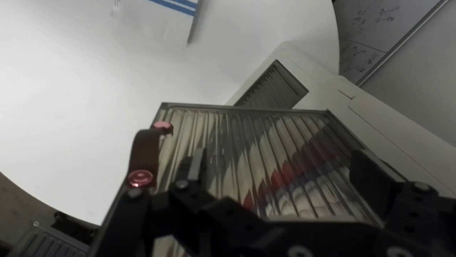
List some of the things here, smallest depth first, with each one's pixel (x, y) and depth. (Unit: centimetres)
- white appliance: [288, 78], 44.2 cm
- white blue striped packet: [170, 22], 52.4 cm

